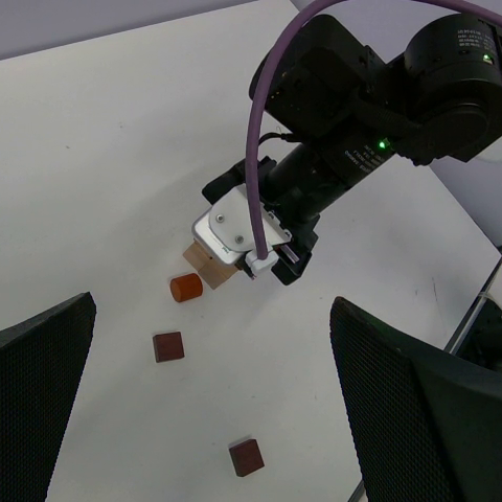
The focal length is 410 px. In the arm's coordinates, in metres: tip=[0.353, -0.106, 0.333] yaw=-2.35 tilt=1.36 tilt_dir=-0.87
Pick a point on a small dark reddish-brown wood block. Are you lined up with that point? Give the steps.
Small dark reddish-brown wood block: at (246, 457)
Spot straight below the gripper: (99, 399)
Error right in the image ≈ 0.162 m
Error up in the image ≈ -0.052 m
Image right, in the arm's axes = (cos(yaw), sin(yaw)) = (cos(-2.35), sin(-2.35)) = (-0.703, -0.711)
Image up, in the arm's axes = (-sin(yaw), cos(yaw)) = (0.711, -0.703)
Move = error right × image right + error up × image up = 0.162 × (-0.703, -0.711) + (-0.052) × (0.711, -0.703) = (-0.151, -0.079) m
Goal = tip + move = (0.353, -0.106) + (-0.151, -0.079) = (0.202, -0.185) m
Distance to move = √((-0.151)² + (-0.079)²) = 0.170 m
Lined up (within 0.02 m)? 0.170 ≥ 0.02, so no
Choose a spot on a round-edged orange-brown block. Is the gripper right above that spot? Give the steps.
Round-edged orange-brown block: at (186, 287)
Spot straight below the gripper: (99, 399)
Error right in the image ≈ 0.076 m
Error up in the image ≈ 0.126 m
Image right, in the arm's axes = (cos(yaw), sin(yaw)) = (cos(-2.35), sin(-2.35)) = (-0.703, -0.711)
Image up, in the arm's axes = (-sin(yaw), cos(yaw)) = (0.711, -0.703)
Move = error right × image right + error up × image up = 0.076 × (-0.703, -0.711) + 0.126 × (0.711, -0.703) = (0.036, -0.143) m
Goal = tip + move = (0.353, -0.106) + (0.036, -0.143) = (0.389, -0.249) m
Distance to move = √(0.036² + (-0.143)²) = 0.147 m
Lined up (within 0.02 m)? 0.147 ≥ 0.02, so no
